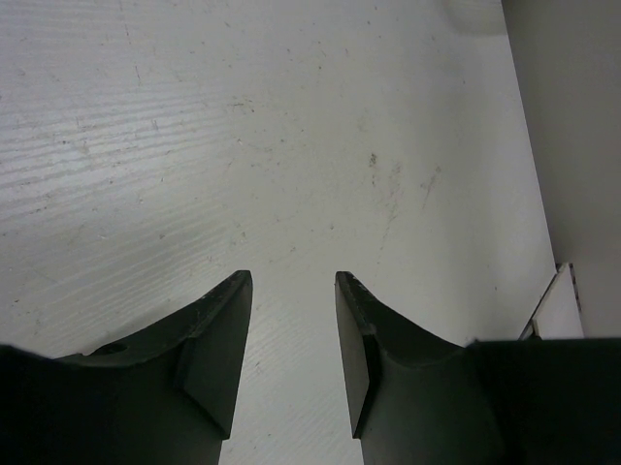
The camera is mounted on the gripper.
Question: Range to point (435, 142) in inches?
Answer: approximately 13.9 inches

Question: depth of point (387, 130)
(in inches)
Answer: approximately 11.8 inches

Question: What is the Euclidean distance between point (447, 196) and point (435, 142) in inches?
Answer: approximately 2.1 inches

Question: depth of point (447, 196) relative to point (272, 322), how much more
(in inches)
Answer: approximately 5.9 inches

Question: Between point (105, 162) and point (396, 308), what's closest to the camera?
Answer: point (105, 162)

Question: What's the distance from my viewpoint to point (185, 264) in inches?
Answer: approximately 7.1 inches

